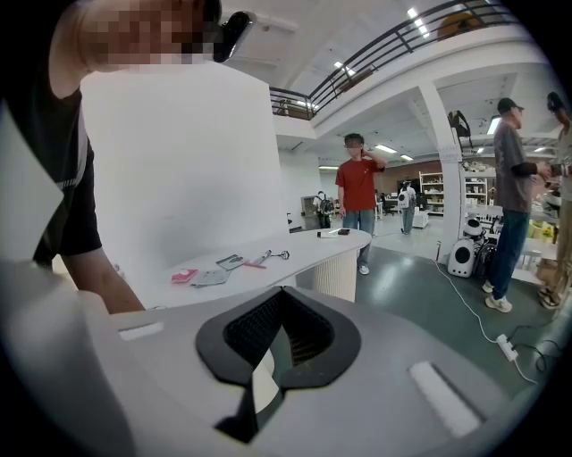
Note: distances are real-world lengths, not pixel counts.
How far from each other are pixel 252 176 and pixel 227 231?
16.14 inches

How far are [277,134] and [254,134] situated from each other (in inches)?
81.49

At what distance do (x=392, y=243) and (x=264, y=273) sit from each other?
3.236 metres

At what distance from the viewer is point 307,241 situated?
757mm

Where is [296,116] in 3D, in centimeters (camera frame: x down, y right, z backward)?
(-257.5, 27.9, -276.3)

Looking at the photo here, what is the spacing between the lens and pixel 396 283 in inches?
46.43

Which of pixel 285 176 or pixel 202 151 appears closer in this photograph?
pixel 202 151

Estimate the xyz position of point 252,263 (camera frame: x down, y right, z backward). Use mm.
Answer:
(174, -137, -553)

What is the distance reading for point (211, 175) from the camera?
0.771 m

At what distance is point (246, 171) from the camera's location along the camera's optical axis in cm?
86.4

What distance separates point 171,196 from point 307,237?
0.886 meters

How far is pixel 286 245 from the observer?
750 millimetres

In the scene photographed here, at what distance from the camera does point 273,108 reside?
8.702ft

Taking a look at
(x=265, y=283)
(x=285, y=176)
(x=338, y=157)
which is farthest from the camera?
(x=338, y=157)

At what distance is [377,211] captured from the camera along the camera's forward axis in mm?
5181

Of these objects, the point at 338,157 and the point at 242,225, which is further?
the point at 338,157

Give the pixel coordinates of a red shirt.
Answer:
(359,193)

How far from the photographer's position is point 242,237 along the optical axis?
893 millimetres
